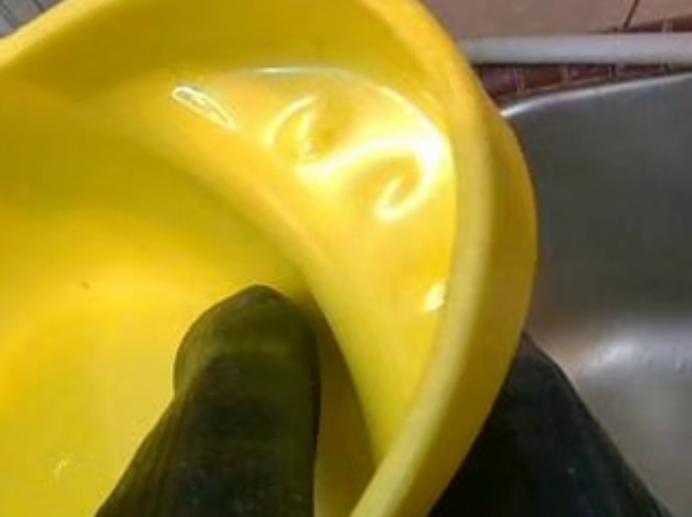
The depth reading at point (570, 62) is 0.324 meters.
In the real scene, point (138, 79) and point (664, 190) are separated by 0.286 meters, point to point.
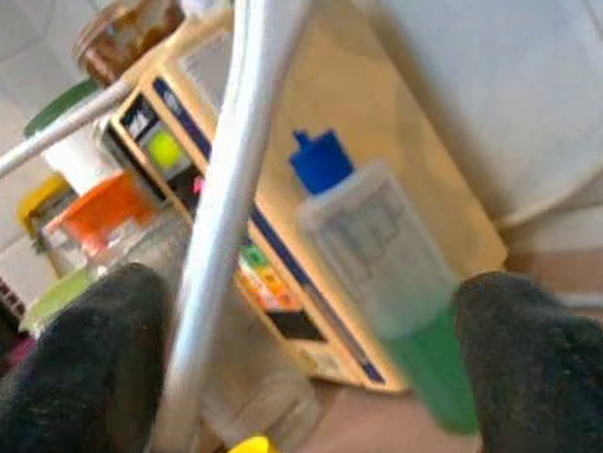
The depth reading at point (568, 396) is 0.066 meters.
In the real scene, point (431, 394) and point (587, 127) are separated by 0.198 meters, point to point.
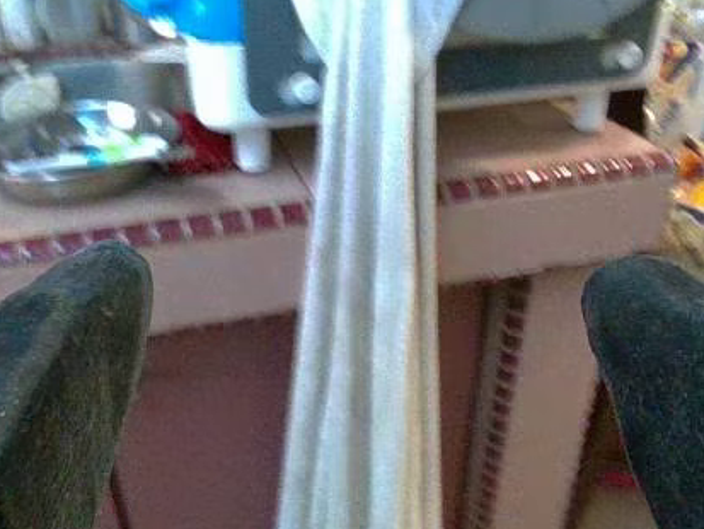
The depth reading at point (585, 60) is 0.456 meters.
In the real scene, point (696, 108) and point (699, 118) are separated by 0.016 meters, point to point.
